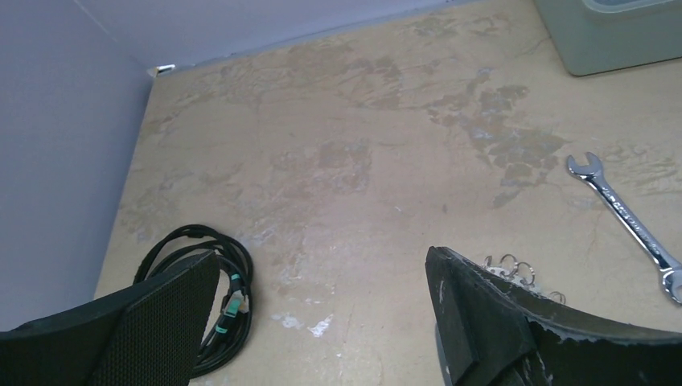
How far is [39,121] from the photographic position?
461 mm

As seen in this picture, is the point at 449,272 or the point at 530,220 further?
the point at 530,220

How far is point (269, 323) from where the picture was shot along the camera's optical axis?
1.283 ft

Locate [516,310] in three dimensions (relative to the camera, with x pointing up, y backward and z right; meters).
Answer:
(-0.026, -0.079, 0.039)

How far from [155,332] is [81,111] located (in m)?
0.584

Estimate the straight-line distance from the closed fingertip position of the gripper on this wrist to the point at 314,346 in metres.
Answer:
0.261

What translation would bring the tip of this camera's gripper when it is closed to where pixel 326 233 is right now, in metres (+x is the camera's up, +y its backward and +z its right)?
(-0.021, -0.273, -0.017)

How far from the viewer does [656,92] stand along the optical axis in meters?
0.391

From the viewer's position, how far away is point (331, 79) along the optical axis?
20.73 inches

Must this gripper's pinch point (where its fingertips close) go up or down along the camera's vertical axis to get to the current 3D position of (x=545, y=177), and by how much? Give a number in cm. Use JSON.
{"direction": "up", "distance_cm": 4.5}

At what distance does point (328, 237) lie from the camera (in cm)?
41.8

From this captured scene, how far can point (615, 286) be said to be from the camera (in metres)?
0.323

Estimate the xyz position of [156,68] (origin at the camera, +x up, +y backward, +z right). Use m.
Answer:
(0.245, -0.658, -0.365)

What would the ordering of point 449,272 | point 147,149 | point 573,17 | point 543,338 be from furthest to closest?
1. point 147,149
2. point 573,17
3. point 449,272
4. point 543,338

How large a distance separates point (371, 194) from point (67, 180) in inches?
16.99

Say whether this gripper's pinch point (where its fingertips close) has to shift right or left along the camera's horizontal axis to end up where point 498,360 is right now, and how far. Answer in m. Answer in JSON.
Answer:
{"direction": "right", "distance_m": 0.044}

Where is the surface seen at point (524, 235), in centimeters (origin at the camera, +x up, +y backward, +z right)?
(-4.1, -36.3, 18.8)

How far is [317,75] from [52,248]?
0.438m

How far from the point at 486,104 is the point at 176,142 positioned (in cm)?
46.7

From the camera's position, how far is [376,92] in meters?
0.493

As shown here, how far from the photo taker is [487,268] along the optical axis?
358mm

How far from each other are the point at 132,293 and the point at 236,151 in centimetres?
44.5

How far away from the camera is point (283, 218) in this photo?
44.5cm

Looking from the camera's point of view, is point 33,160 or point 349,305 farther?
point 33,160

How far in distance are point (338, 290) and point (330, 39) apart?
40.6 centimetres

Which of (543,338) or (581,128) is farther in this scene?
(581,128)

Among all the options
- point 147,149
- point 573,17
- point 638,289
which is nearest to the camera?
point 638,289
